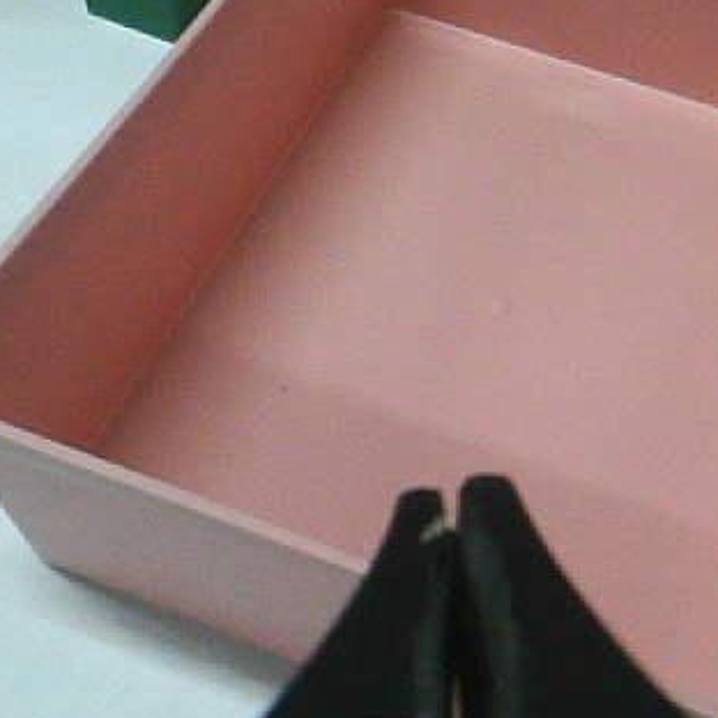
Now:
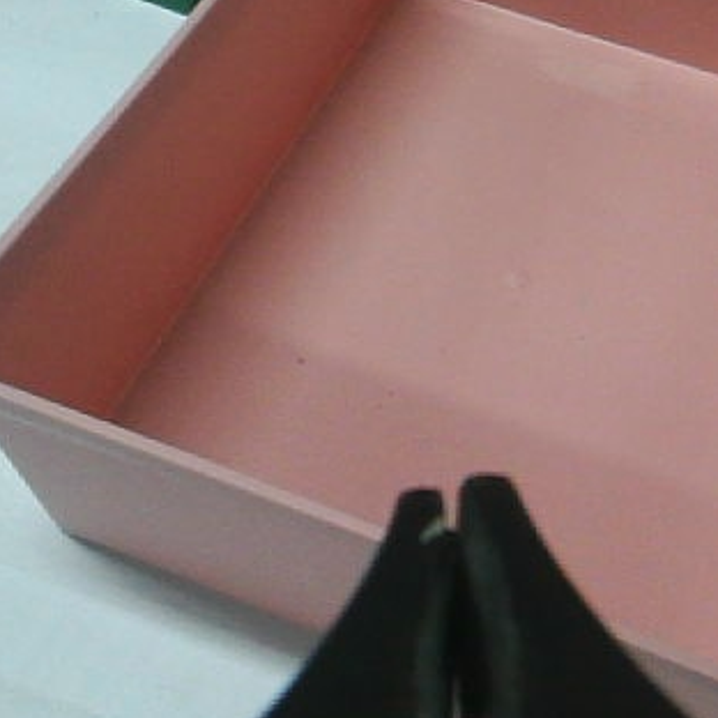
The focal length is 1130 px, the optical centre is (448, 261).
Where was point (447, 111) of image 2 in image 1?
[432, 138]
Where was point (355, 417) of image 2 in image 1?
[339, 446]
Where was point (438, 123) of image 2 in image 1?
[423, 150]
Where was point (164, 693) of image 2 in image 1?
out of view
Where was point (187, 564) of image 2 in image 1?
[169, 596]
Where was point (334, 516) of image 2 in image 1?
[320, 550]
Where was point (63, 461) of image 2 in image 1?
[44, 493]
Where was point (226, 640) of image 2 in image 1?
[208, 673]
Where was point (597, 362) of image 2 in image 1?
[581, 389]
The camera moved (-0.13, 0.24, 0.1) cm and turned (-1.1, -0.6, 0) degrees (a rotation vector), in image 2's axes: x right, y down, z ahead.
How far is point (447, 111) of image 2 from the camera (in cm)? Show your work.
Match in image 1: (432, 138)
Lens distortion: small
Corrected for the turn = (432, 138) rotated by (1.1, 0.6, 0) degrees = (444, 116)
Disparity in y = 116 - 111 = 5 px, too small to triangulate
Depth by eye: about 47.9 cm
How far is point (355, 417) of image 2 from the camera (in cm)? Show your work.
Match in image 1: (339, 446)
Lens distortion: small
Corrected for the turn = (339, 446) rotated by (1.1, 0.6, 0) degrees = (351, 424)
Disparity in y = 424 - 417 = 7 px, too small to triangulate
Depth by eye: about 38.4 cm
